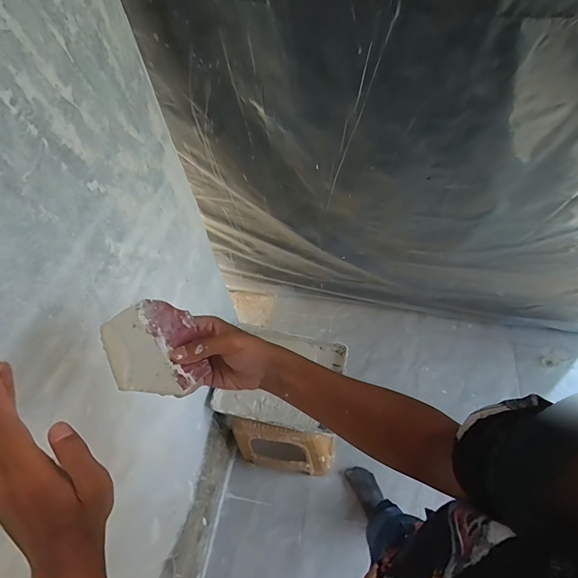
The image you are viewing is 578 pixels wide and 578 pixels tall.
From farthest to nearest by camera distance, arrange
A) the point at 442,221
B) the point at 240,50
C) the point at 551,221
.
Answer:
the point at 442,221 → the point at 551,221 → the point at 240,50

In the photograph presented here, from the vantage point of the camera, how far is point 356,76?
61.1cm

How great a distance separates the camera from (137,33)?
613mm

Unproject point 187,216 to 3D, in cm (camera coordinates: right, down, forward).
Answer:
(-20.7, -14.9, 74.5)

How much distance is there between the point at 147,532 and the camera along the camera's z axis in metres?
0.787

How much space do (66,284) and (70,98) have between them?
0.730ft

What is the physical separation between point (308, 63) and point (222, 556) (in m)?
1.450

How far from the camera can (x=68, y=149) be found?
1.431 ft

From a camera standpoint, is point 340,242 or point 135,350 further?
point 340,242

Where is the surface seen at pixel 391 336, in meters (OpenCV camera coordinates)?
(0.458, 0.211, 1.629)

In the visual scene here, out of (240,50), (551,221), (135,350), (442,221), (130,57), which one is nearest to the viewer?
(135,350)

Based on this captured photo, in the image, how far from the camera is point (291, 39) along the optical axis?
1.846 feet

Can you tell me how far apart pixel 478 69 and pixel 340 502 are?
4.253ft

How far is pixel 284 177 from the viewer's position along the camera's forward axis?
90.7 centimetres

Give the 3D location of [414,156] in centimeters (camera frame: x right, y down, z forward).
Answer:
(25.3, -26.7, 73.7)

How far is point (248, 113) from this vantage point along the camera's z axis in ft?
2.434

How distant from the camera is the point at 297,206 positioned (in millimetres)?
1007

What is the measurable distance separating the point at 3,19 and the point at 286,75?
0.405m

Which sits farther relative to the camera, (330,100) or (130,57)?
(330,100)

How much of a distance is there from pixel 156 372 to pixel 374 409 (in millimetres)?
240

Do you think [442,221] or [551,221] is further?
[442,221]

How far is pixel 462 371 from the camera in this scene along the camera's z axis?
1435mm

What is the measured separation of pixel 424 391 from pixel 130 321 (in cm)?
137.6
